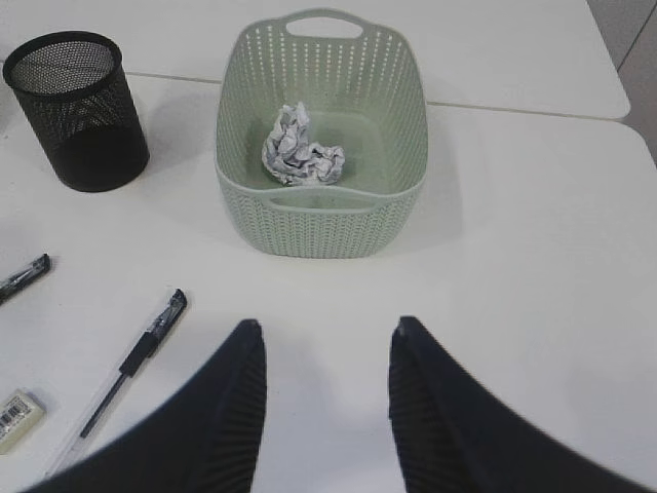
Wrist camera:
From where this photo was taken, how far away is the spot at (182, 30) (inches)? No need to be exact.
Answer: 23 in
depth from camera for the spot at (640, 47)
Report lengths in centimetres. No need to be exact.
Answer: 108 cm
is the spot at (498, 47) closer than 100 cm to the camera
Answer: yes
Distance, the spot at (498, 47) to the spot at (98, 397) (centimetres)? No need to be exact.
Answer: 55 cm
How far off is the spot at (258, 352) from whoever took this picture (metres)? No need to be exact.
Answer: 0.10 m
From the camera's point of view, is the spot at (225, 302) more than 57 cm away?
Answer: no
